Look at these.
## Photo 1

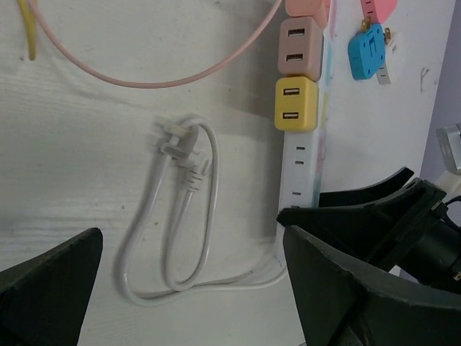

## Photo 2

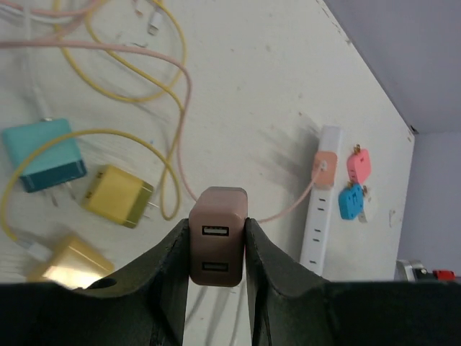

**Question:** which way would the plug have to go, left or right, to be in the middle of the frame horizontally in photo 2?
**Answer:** right

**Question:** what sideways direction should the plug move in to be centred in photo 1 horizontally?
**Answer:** left

